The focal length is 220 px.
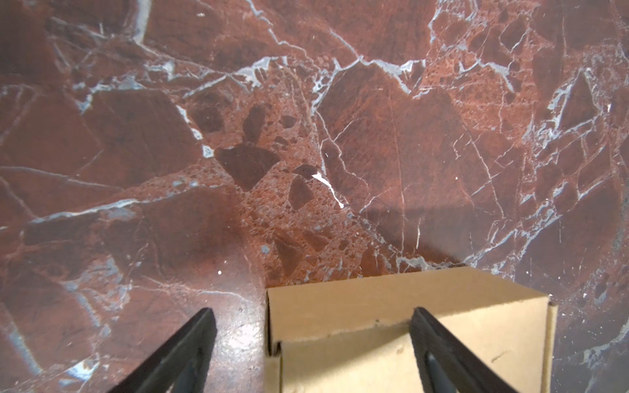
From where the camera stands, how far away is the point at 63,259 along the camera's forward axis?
0.105 m

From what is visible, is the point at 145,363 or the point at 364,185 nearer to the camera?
the point at 145,363

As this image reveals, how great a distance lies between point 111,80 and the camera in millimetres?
103

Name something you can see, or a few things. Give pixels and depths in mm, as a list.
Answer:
- cardboard (391,323): 97 mm

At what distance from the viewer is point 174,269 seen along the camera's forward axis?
0.118m

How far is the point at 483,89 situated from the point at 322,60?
118 mm

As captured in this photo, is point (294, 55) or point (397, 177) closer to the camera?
point (294, 55)

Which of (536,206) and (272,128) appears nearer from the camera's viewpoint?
(272,128)

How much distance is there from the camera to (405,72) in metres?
0.140

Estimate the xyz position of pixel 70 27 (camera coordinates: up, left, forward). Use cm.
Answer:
(7.0, 10.8, 9.8)

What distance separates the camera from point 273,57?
0.120m

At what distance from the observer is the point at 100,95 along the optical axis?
10.3 centimetres

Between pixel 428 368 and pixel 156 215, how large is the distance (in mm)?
136

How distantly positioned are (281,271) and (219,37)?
12.3 cm

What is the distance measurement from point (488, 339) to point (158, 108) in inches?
7.61

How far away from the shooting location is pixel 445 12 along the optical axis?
0.143m

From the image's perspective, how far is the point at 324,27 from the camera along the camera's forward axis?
4.91 inches

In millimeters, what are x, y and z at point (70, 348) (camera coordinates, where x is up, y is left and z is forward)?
(-71, 121, 109)
